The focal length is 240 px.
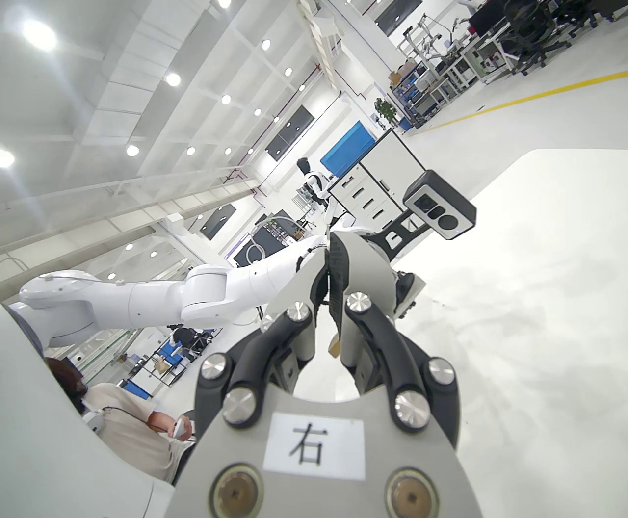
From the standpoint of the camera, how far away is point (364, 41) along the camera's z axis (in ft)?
16.31

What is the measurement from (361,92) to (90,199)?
6759 mm

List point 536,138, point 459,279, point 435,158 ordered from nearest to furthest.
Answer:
point 459,279
point 536,138
point 435,158

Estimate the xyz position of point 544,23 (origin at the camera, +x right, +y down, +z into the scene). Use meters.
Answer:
(3.103, -3.074, 2.700)

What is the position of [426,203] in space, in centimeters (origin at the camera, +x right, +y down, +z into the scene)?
(10.8, -4.4, 22.7)

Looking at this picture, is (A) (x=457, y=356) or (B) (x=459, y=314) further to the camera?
(B) (x=459, y=314)

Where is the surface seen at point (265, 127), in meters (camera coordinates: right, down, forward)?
(-1.416, -3.388, 6.465)

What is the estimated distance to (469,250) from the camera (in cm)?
41.8

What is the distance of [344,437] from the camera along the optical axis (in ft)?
0.19

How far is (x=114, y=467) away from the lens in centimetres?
29.3

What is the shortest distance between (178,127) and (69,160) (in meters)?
1.92

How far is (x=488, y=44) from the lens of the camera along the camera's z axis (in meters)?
3.71

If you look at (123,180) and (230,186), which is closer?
(123,180)

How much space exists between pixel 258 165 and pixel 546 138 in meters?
6.21

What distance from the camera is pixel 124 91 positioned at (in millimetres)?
2872

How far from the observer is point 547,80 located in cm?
248.1

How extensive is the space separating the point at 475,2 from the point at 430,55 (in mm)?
1265

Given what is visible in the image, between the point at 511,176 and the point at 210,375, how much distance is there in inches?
24.03

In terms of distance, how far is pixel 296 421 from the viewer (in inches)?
2.38

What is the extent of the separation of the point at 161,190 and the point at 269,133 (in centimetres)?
322.6

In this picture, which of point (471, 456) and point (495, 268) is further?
point (495, 268)

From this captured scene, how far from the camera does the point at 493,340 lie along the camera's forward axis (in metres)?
0.27

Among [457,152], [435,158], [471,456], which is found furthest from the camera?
[435,158]
